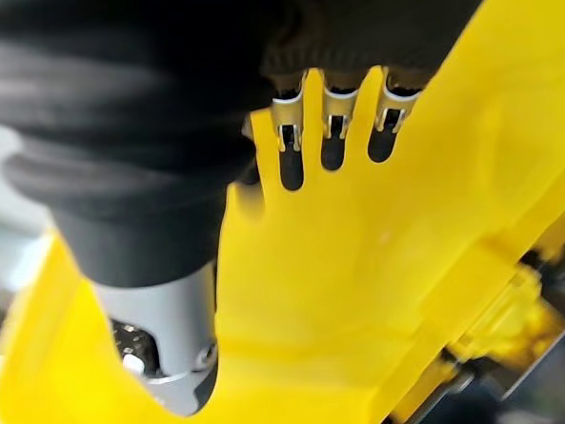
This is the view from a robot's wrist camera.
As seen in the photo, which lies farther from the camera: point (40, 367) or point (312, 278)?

point (312, 278)

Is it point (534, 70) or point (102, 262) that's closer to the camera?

point (102, 262)

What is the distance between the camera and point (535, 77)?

24.1 cm

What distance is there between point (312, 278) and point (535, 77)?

23.4 cm

